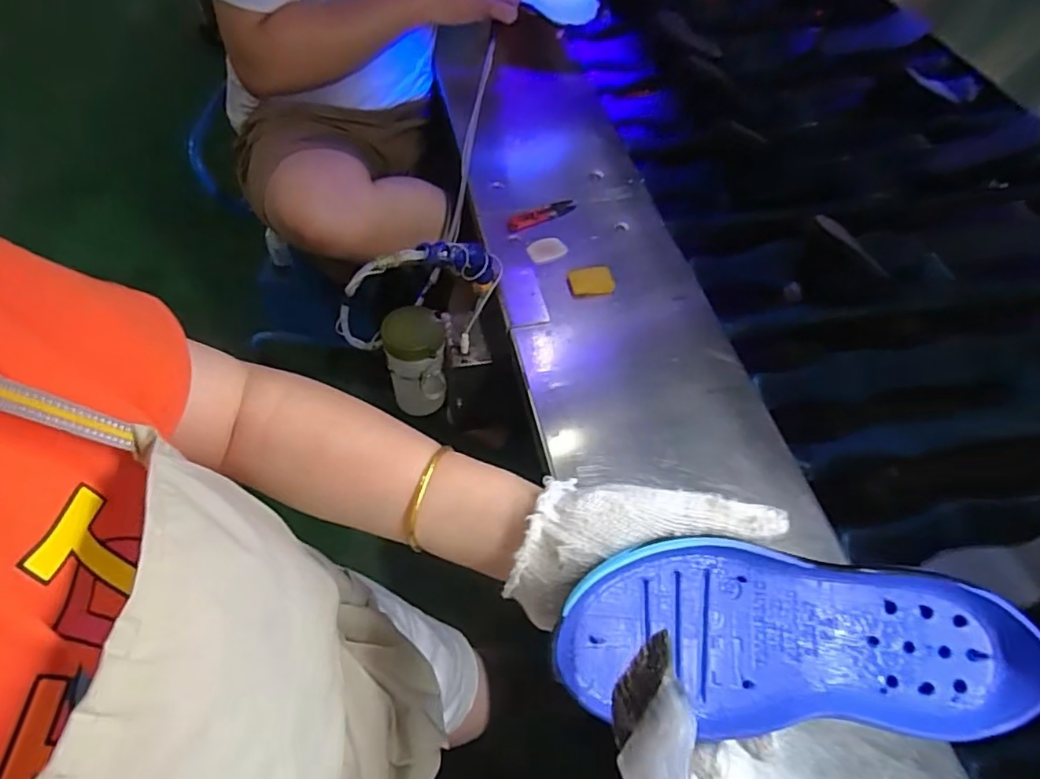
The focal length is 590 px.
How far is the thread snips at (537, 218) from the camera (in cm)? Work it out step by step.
Edge pixels: (506, 226), (574, 203)
True span ≈ 9.2 cm
Span in pixels = √((574 - 506)² + (226 - 203)²) = 72 px
Depth = focal length × true span / span in pixels = 590 × 9.2 / 72 = 75.4 cm
